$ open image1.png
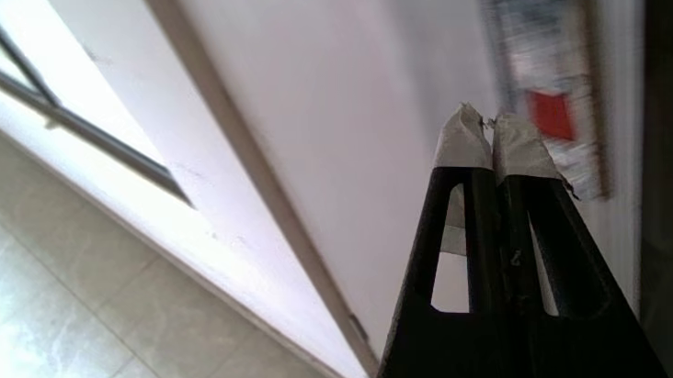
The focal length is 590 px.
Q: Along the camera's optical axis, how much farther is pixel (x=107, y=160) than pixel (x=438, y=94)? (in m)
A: 1.40
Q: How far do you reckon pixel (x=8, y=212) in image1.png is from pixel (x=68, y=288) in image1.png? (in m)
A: 0.74
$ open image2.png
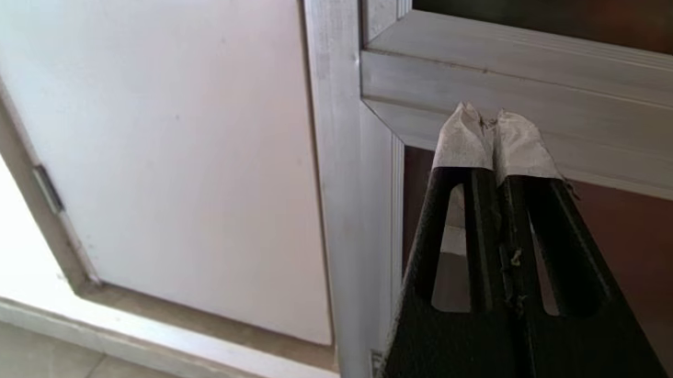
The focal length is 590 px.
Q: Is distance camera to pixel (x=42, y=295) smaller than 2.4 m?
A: yes
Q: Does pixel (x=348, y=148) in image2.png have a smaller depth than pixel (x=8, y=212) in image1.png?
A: yes
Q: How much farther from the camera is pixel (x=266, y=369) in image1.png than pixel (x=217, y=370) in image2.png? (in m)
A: 0.60
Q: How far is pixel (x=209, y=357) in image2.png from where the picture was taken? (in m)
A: 1.24
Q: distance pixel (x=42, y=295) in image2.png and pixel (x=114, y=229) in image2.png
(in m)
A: 0.34
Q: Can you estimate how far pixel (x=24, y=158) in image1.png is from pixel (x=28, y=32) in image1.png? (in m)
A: 1.65
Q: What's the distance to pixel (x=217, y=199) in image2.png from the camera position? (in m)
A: 0.95
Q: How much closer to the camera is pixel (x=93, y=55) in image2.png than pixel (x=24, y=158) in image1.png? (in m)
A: 2.38
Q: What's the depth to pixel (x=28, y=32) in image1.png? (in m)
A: 1.75
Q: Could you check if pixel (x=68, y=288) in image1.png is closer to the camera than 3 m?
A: yes
